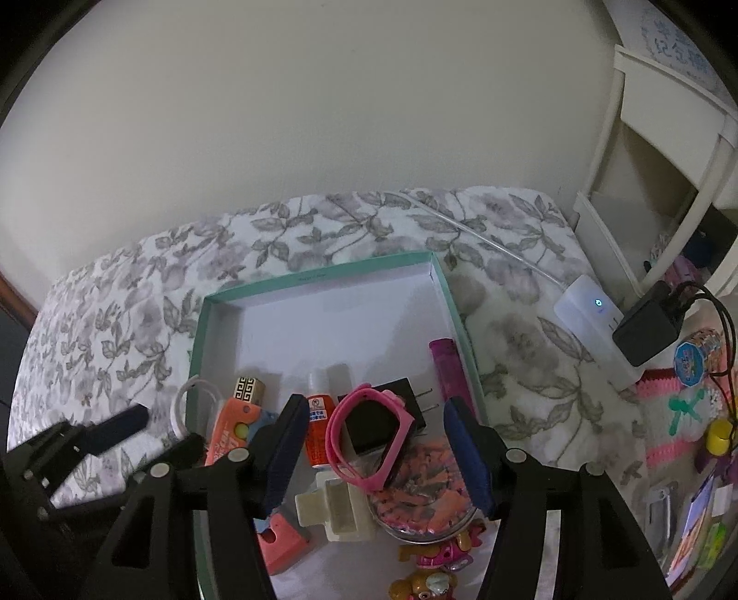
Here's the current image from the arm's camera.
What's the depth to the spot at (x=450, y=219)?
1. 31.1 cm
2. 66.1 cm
1
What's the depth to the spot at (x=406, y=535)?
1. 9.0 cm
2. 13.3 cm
2
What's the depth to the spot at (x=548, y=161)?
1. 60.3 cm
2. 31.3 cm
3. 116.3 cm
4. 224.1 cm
2
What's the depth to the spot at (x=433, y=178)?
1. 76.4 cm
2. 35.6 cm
2
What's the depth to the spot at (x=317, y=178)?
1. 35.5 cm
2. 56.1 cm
1
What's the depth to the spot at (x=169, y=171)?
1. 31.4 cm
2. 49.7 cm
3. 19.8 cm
1
